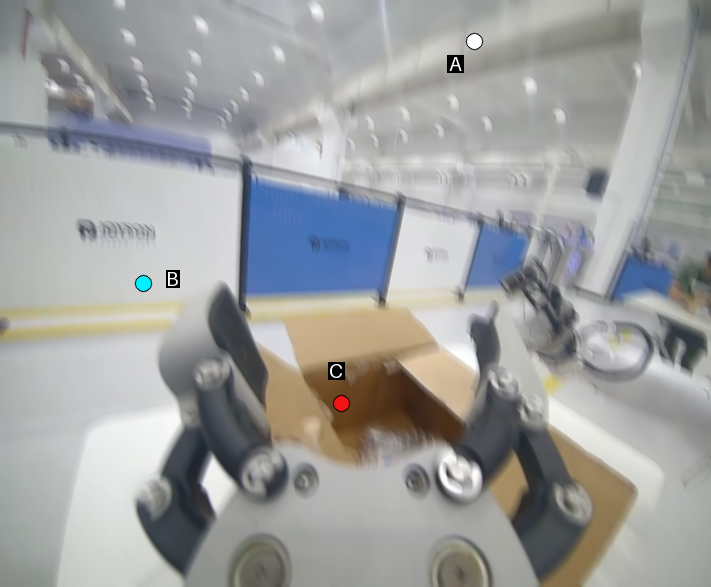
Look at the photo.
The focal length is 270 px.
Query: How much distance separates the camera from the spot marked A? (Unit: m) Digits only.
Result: 4.23
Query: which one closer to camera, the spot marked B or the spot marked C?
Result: spot marked C
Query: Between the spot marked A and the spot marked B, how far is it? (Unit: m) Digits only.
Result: 5.97
